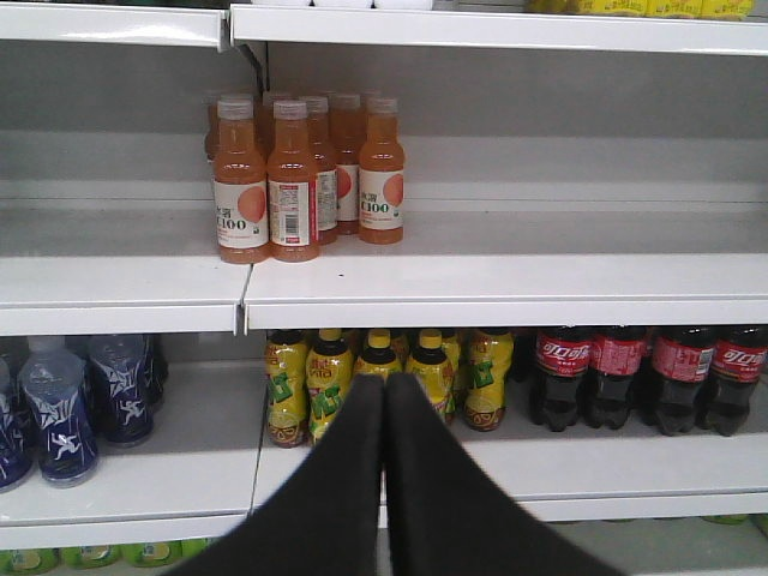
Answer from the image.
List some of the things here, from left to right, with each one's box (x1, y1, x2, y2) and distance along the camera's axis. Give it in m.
- green can: [60, 545, 120, 569], 0.960 m
- green can: [120, 541, 182, 568], 0.969 m
- orange sauce bottle: [214, 96, 270, 264], 0.710 m
- orange sauce bottle: [256, 91, 290, 158], 0.738 m
- yellow bottle: [265, 330, 308, 448], 0.820 m
- orange sauce bottle: [266, 101, 319, 262], 0.721 m
- orange sauce bottle: [300, 96, 337, 245], 0.772 m
- yellow bottle: [306, 329, 354, 444], 0.800 m
- orange sauce bottle: [330, 92, 364, 235], 0.816 m
- yellow bottle: [354, 329, 402, 380], 0.786 m
- orange sauce bottle: [359, 97, 404, 245], 0.795 m
- yellow bottle: [406, 329, 454, 424], 0.789 m
- yellow bottle: [464, 328, 514, 431], 0.867 m
- dark cola bottle: [529, 326, 593, 432], 0.881 m
- dark cola bottle: [582, 325, 646, 430], 0.881 m
- dark cola bottle: [653, 326, 716, 436], 0.877 m
- dark cola bottle: [697, 325, 768, 436], 0.874 m

